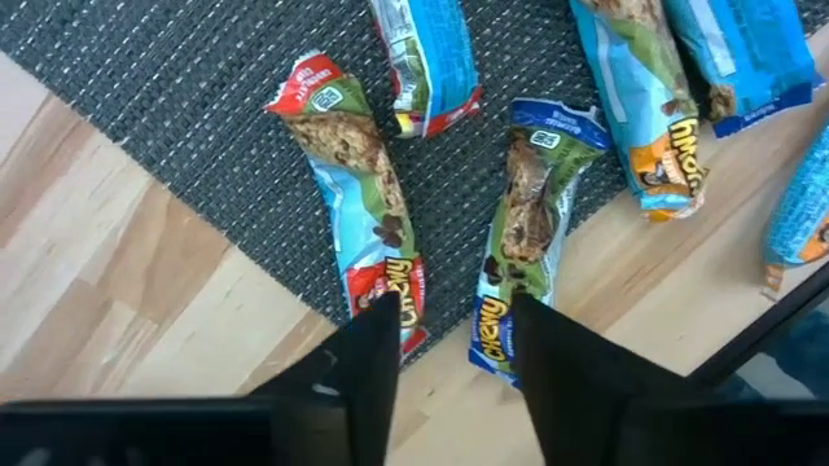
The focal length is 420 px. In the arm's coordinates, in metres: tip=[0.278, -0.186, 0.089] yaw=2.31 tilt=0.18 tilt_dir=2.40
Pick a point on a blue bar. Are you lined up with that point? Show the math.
Blue bar: pixel (530, 221)
Spot straight below the gripper: (415, 232)
Error right in the picture ~ 0.046 m
Error up in the picture ~ 0.004 m
Picture right, in the arm's axes = (cos(yaw), sin(yaw)) = (cos(2.31), sin(2.31)) = (-0.674, 0.739)
Picture up, in the arm's axes = (-sin(yaw), cos(yaw)) = (-0.739, -0.674)
Move = error right * picture right + error up * picture up = 0.046 * (-0.674, 0.739) + 0.004 * (-0.739, -0.674) = (-0.034, 0.031) m
New position = tip + move = (0.278, -0.186) + (-0.034, 0.031) = (0.244, -0.155) m
Length of the move = sqrt((-0.034)**2 + 0.031**2) = 0.046 m
Lined up (within 0.02 m)? 0.046 >= 0.02, so no
